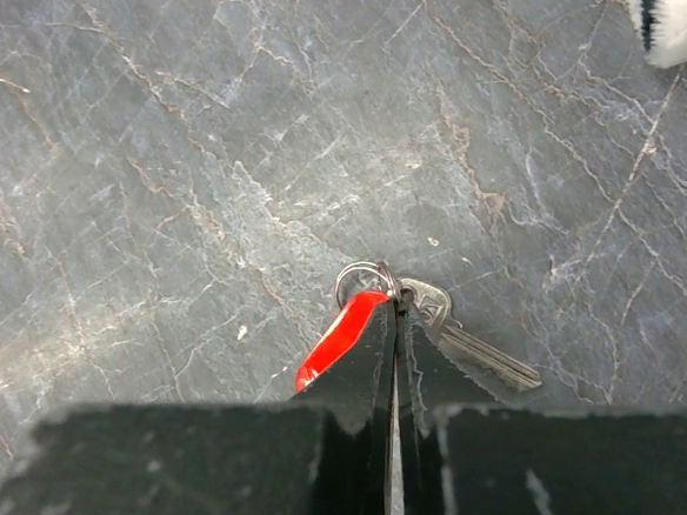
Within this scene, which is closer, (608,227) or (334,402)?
(334,402)

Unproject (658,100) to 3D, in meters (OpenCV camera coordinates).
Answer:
(0.090, -0.045, 0.136)

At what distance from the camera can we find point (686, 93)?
0.437 feet

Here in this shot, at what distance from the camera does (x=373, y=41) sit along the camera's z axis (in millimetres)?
169

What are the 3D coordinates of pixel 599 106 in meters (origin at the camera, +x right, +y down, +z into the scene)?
(0.076, -0.045, 0.142)

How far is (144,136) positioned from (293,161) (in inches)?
2.53

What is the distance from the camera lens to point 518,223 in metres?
0.150

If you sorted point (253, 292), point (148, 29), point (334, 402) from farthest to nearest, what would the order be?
point (148, 29), point (253, 292), point (334, 402)

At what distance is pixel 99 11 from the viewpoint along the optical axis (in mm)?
213

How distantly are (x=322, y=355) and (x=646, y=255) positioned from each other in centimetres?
9.9

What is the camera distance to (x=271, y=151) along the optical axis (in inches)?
7.16

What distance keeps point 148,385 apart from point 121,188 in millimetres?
75

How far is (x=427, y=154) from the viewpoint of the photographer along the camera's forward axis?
0.161 m

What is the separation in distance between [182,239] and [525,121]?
0.127 meters

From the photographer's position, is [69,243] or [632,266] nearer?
[632,266]

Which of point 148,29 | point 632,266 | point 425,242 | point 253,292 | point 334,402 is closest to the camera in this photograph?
point 334,402

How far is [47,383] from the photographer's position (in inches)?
8.48

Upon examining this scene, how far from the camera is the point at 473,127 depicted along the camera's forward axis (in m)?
0.156

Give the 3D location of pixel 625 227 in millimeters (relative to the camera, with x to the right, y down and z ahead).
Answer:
(81, -9, 138)

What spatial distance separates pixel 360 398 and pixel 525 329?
8.5cm

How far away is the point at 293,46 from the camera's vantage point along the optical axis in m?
0.180

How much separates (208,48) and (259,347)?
0.111 m
